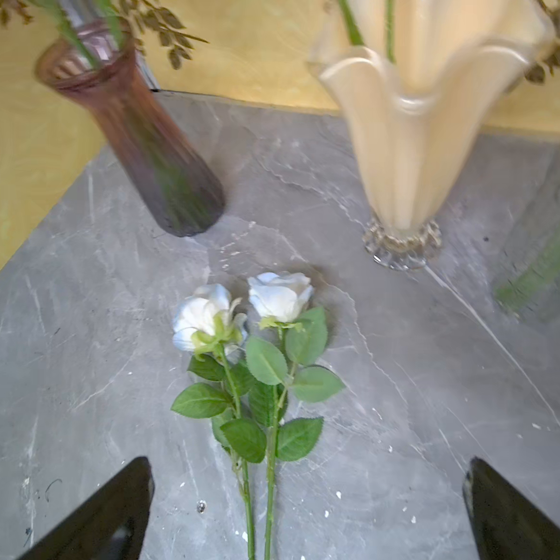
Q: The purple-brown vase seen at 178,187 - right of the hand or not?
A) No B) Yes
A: A) No
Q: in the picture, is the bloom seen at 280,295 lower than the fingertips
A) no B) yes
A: A) no
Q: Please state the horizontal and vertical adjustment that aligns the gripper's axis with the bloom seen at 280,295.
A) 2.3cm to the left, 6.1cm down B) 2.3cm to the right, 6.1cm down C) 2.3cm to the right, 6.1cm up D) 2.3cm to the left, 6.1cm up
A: A) 2.3cm to the left, 6.1cm down
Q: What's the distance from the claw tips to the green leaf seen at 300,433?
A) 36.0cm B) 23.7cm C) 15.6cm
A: B) 23.7cm
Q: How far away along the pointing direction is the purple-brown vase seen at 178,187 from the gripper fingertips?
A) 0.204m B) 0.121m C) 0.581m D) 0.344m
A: D) 0.344m
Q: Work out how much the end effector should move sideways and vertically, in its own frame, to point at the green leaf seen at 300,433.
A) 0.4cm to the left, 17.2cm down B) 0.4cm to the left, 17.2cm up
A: A) 0.4cm to the left, 17.2cm down
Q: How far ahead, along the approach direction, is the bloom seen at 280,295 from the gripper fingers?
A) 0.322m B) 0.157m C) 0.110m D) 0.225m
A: D) 0.225m
